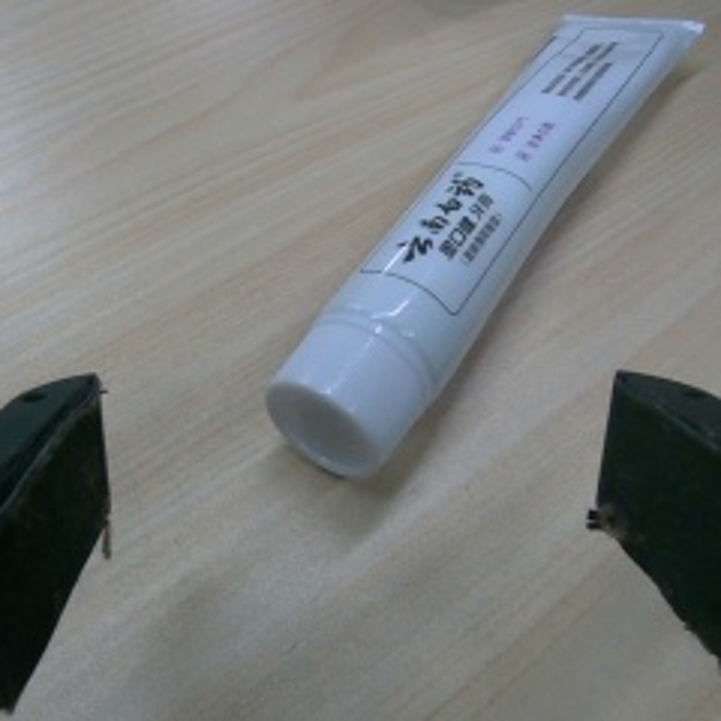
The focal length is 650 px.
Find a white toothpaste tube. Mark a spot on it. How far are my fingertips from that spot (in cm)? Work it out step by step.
Where the fingertips would meet: pixel (359, 404), depth ≈ 11.4 cm
White toothpaste tube: pixel (362, 377), depth ≈ 12.0 cm
Ahead = object depth - fingertip depth = 12.0 - 11.4 = 0.6 cm
Right of the fingertips ≈ 0.1 cm
Down from the fingertips ≈ -0.5 cm
Straight-line distance = √(ahead² + right² + down²) = √(0.6² + 0.1² + (-0.5)²) = 0.8 cm
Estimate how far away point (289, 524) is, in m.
0.132
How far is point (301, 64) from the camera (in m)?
0.230
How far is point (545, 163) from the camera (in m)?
0.158
